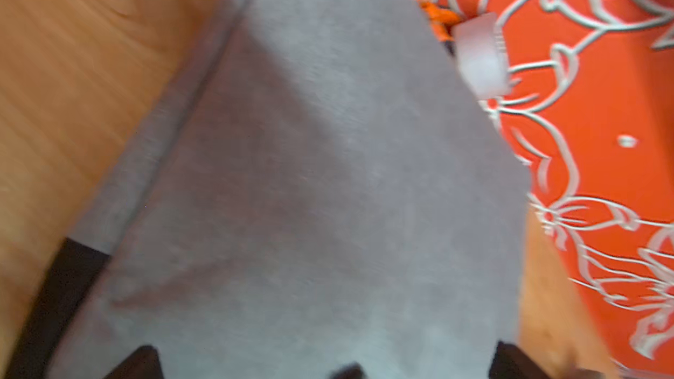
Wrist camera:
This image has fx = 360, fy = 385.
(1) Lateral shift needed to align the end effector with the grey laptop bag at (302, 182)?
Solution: 0.9 centimetres to the left
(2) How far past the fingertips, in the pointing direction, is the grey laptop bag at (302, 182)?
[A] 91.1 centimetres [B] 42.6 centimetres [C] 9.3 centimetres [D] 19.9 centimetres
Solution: C
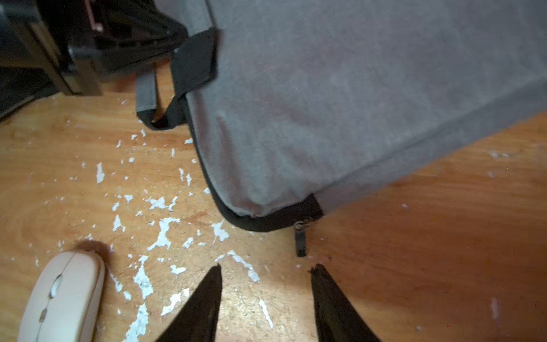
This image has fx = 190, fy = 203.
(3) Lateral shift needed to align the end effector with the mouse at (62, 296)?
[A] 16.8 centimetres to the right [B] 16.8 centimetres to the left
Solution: B
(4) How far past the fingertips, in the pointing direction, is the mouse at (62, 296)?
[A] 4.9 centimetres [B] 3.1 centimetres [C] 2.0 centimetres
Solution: B
